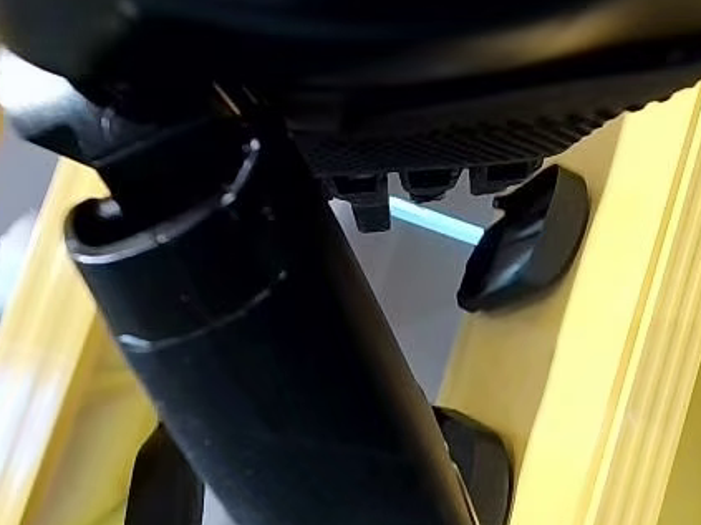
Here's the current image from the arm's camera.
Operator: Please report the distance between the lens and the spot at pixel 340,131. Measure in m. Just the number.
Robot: 0.065
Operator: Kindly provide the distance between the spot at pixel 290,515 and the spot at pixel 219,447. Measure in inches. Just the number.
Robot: 0.6
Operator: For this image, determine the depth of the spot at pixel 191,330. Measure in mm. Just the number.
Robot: 60
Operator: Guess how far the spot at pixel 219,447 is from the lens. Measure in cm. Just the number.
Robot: 6.6
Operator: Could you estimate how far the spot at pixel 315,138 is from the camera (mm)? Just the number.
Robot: 67
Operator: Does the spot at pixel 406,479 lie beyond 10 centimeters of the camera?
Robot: No
